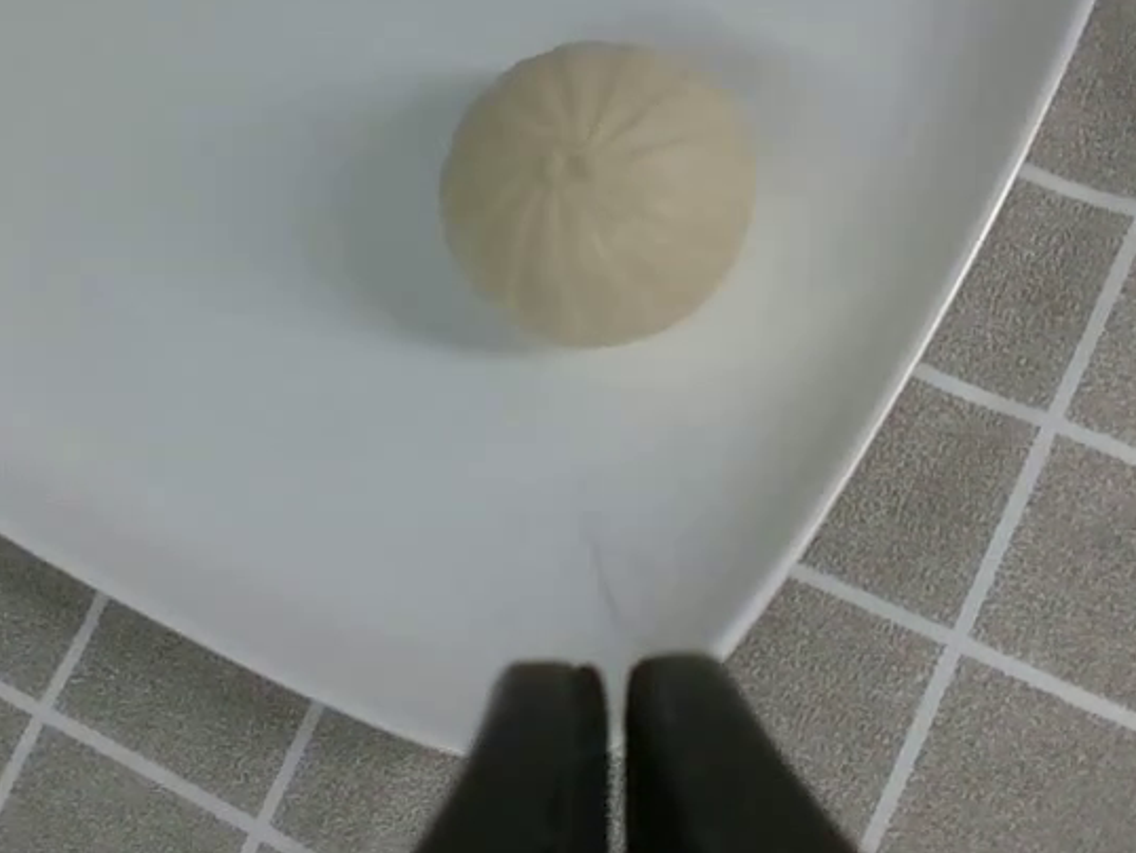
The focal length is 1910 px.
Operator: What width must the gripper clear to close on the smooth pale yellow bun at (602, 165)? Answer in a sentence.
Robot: Edge to edge, the smooth pale yellow bun at (602, 165) spans 5.2 cm.
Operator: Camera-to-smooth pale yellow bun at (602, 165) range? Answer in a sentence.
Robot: The scene depth at the smooth pale yellow bun at (602, 165) is 30.8 cm.
